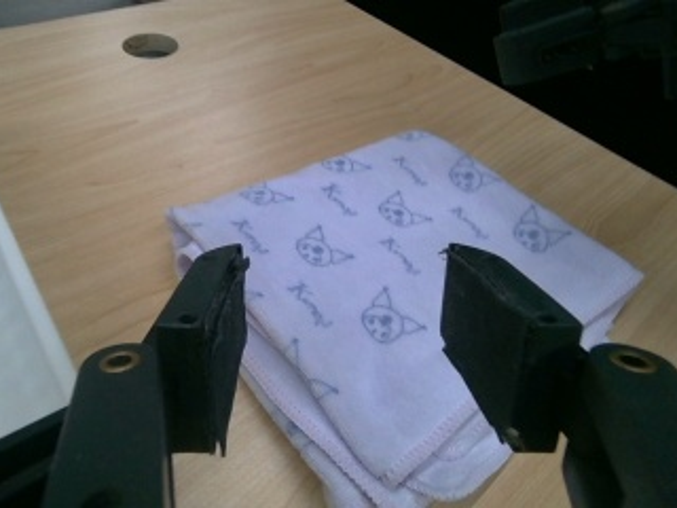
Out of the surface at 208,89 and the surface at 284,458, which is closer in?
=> When the surface at 208,89 and the surface at 284,458 are compared by distance to the camera, the closer is the surface at 284,458.
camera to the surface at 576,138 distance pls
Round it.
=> Measured from the camera, the surface at 576,138 is 41 centimeters away.
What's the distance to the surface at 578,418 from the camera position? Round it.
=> The distance from the camera to the surface at 578,418 comes out to 7 centimeters.
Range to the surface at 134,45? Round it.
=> The surface at 134,45 appears at a camera distance of 40 centimeters.
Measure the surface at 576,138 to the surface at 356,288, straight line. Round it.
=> Taking depth into account, the surface at 576,138 and the surface at 356,288 are 29 centimeters apart.
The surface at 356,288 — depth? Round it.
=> In this image, the depth of the surface at 356,288 is roughly 23 centimeters.
